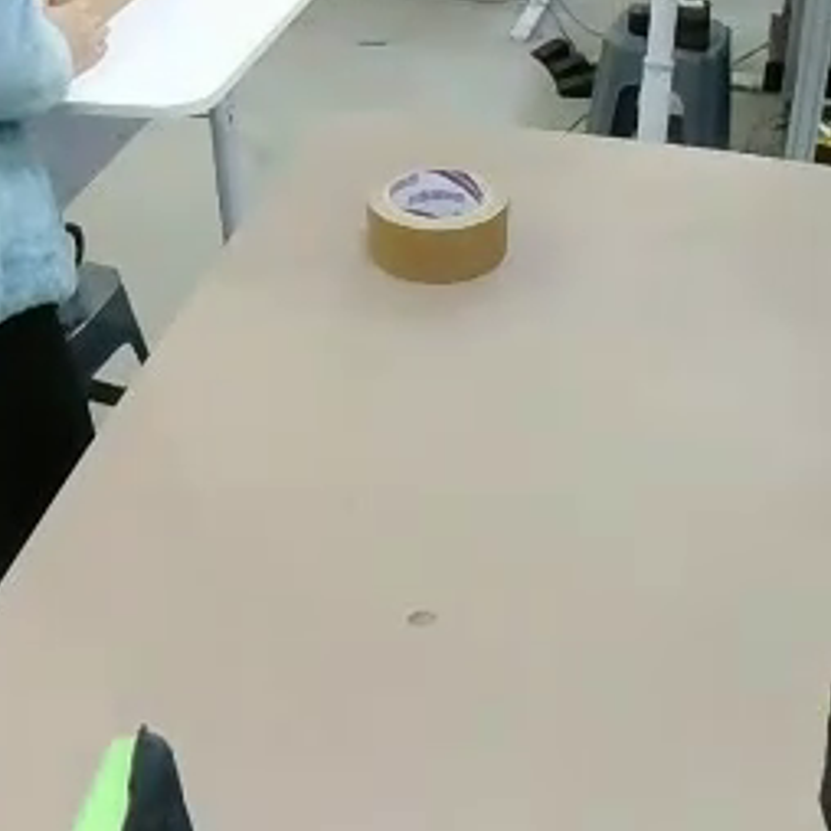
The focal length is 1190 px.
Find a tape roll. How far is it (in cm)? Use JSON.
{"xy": [436, 224], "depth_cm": 87.0}
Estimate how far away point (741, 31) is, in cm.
350.5
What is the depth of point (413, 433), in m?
0.76
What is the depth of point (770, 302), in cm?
86.3
